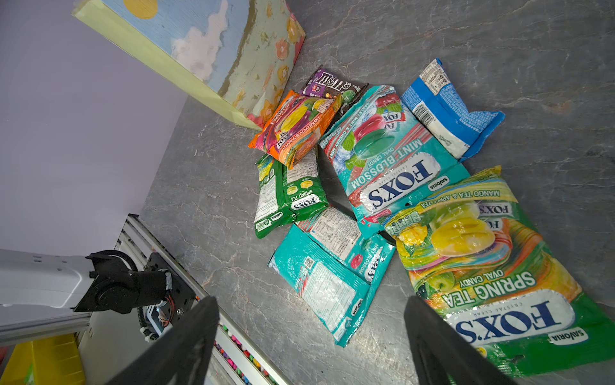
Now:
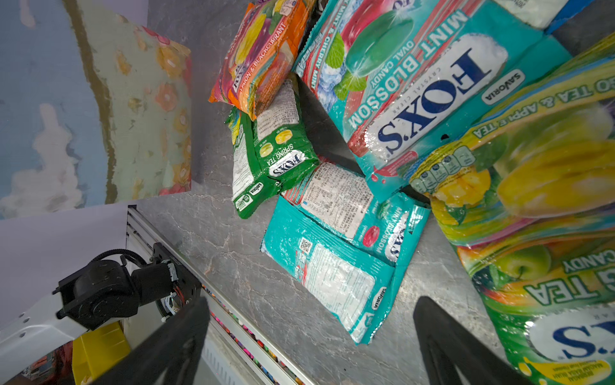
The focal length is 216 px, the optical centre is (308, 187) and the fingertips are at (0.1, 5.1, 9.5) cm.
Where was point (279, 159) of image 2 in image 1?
[301, 198]
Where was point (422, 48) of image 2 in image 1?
[398, 153]
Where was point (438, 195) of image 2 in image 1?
[400, 237]
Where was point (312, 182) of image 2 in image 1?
[320, 218]
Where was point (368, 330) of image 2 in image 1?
[346, 332]
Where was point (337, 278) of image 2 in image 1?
[329, 289]
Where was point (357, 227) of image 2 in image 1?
[348, 253]
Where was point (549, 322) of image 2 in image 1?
[454, 318]
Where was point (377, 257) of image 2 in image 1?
[359, 277]
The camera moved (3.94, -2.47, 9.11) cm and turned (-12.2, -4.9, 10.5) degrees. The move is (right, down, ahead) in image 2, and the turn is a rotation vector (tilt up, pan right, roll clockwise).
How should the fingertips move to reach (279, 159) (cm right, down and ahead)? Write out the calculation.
Same point in image 1: (301, 198)
Lens distortion: small
With the camera's turn undone = (301, 198) rotated by (12.2, 4.9, -10.5) degrees = (317, 151)
Disparity in x = 317 - 279 = 38 px
Pixels from centre = 317 - 308 = 9 px
Depth = (focal length * move right - pixels from centre * move ahead) / disparity = (216 * 3.94 - 9 * 9.11) / 38 = (851.04 - 81.99) / 38 = 769.05 / 38 = 20.2 cm
Right of the camera ~ -2.7 cm
Down from the camera ~ -2.4 cm
From the fingertips = (right, down, depth) - fingertips = (-2.7, -2.4, 20.2) - (0.1, 5.1, 9.5) = (-2.8, -7.5, 10.7) cm
Would the fingertips close on that exact spot? no
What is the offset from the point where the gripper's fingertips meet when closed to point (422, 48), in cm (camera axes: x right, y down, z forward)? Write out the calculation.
Same point in image 1: (398, 153)
Lens distortion: small, but non-square pixels can throw off triangulation
Depth by eye ~ 15.0 cm
Right of the camera ~ 7.9 cm
Down from the camera ~ -9.0 cm
From the fingertips = (right, down, depth) - fingertips = (7.9, -9.0, 15.0) - (0.1, 5.1, 9.5) = (7.8, -14.1, 5.5) cm
Would the fingertips close on that exact spot? no
